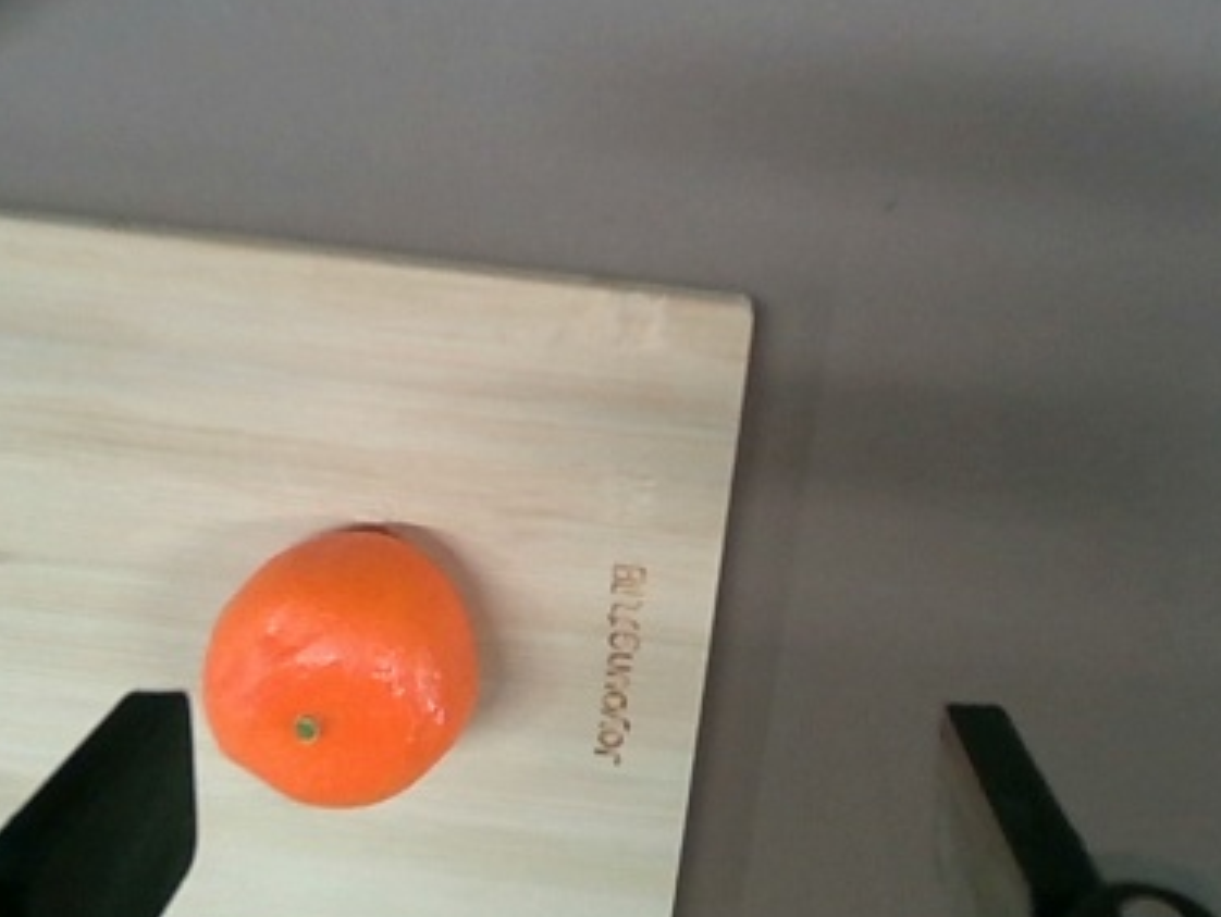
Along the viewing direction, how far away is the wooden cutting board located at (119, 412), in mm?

376 mm.

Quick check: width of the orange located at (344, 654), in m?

0.073 m.

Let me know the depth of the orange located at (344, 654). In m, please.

0.337 m.

